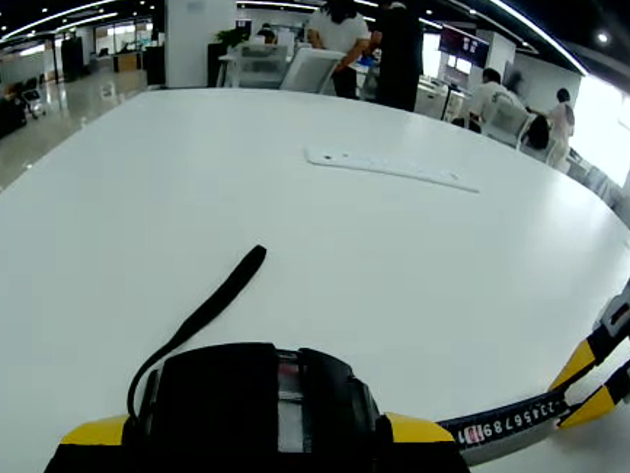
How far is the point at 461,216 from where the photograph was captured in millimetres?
348

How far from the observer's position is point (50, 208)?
0.26 meters

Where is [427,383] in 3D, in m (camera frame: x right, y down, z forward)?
(0.073, 0.088, 0.168)

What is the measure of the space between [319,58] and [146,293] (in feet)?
4.57

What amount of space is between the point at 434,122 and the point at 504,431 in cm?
79.7

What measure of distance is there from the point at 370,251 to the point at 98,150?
440 millimetres

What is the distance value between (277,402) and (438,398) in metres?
0.13

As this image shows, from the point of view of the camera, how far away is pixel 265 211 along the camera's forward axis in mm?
291

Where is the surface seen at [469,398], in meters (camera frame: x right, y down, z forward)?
(0.103, 0.099, 0.161)

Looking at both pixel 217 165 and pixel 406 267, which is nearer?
pixel 406 267

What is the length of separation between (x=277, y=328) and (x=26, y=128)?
4.79 metres

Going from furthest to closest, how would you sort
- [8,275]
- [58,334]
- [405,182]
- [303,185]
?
[405,182]
[303,185]
[8,275]
[58,334]

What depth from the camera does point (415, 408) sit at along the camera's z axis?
0.15m

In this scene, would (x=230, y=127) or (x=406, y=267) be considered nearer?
(x=406, y=267)

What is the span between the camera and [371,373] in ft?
0.56

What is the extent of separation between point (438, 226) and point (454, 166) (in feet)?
0.76

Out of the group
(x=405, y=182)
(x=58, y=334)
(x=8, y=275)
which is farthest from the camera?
(x=405, y=182)

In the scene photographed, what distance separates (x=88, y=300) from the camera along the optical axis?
17.6 cm

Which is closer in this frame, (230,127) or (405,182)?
(405,182)

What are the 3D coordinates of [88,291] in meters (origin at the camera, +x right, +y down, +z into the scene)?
(-0.168, 0.038, 0.182)

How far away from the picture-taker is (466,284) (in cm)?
24.9

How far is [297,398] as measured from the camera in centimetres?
7.7

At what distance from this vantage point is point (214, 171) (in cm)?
35.2
